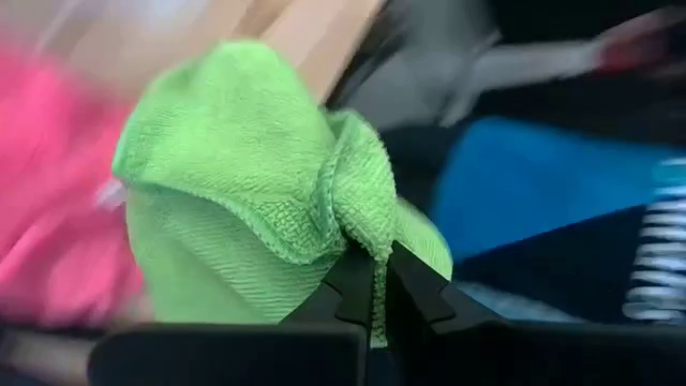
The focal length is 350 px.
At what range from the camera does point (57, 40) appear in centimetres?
25.1

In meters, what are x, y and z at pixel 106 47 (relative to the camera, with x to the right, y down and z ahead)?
(-0.190, -0.118, 0.274)

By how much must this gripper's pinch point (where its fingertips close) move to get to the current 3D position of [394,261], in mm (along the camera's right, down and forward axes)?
(2, -3, -23)

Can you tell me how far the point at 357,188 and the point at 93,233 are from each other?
28.0 centimetres

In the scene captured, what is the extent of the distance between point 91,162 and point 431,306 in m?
0.312

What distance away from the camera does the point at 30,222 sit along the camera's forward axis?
0.253 m

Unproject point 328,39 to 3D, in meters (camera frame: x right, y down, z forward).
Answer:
(-0.022, -0.203, 0.447)

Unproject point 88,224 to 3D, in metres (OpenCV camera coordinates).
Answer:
(-0.209, 0.023, 0.279)

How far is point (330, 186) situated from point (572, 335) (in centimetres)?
6.9

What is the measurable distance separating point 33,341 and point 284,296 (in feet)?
0.956

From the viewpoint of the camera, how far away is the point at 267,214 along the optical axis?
0.103 meters

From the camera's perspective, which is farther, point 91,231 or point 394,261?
point 91,231

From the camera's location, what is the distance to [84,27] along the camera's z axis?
26.0cm

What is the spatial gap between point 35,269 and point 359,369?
1.056ft

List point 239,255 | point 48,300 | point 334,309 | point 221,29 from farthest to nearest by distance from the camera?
point 221,29, point 48,300, point 239,255, point 334,309

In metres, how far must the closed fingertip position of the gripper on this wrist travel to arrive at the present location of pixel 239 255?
0.045

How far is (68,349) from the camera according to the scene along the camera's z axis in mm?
287

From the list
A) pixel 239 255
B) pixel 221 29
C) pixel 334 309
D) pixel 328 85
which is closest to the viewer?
pixel 334 309

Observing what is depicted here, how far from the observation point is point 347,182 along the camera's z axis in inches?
3.90

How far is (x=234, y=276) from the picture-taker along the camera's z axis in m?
0.114

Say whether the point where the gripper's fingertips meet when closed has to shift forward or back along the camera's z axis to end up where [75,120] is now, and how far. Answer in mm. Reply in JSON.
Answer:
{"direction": "forward", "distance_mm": 156}

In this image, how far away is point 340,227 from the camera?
9.6 centimetres

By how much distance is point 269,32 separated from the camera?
1.248 feet

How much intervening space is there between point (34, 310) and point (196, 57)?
0.248m

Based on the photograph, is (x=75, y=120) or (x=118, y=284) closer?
(x=75, y=120)

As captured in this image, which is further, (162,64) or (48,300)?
(162,64)

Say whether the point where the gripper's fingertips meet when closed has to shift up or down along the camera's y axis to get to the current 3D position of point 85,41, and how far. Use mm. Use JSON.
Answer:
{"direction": "up", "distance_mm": 138}
